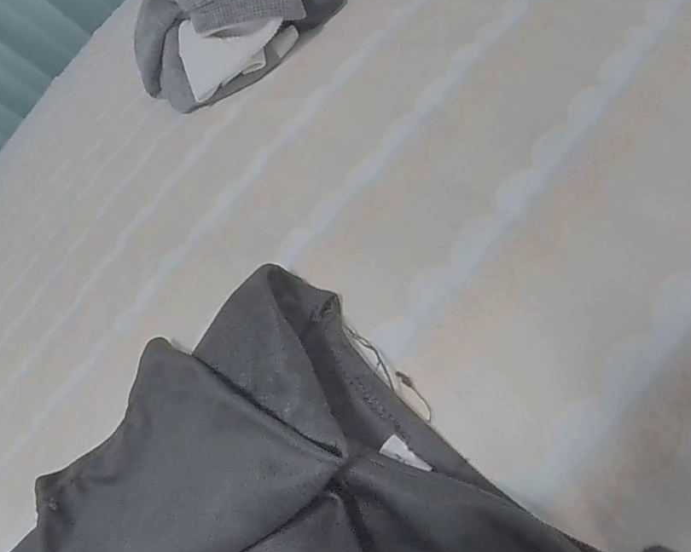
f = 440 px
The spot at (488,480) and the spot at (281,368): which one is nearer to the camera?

spot at (488,480)

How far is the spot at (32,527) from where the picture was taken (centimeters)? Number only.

21.0

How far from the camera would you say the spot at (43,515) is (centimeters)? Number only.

18.6

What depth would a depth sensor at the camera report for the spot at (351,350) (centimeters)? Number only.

18.7

